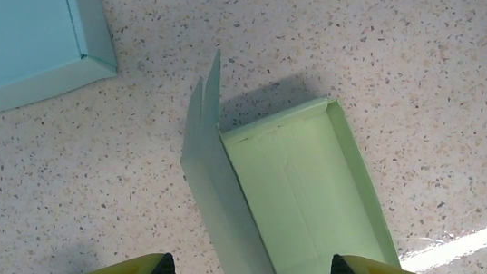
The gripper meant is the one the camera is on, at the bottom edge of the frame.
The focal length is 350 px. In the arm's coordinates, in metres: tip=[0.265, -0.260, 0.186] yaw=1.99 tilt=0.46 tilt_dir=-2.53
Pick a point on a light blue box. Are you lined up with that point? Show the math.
Light blue box: at (34, 43)
Where the gripper would land: (276, 184)
Error right in the image ~ -0.165 m
Error up in the image ~ 0.101 m
Image right, in the arm's axes = (cos(yaw), sin(yaw)) = (cos(1.99), sin(1.99)) = (-0.407, 0.913)
Image up, in the arm's axes = (-sin(yaw), cos(yaw)) = (-0.913, -0.407)
Move = error right * image right + error up * image up = -0.165 * (-0.407, 0.913) + 0.101 * (-0.913, -0.407) = (-0.025, -0.192) m
Goal = tip + move = (0.265, -0.260) + (-0.025, -0.192) = (0.240, -0.452) m
Distance to move = sqrt((-0.025)**2 + (-0.192)**2) = 0.194 m
Lined up (within 0.02 m)? 0.194 >= 0.02, so no
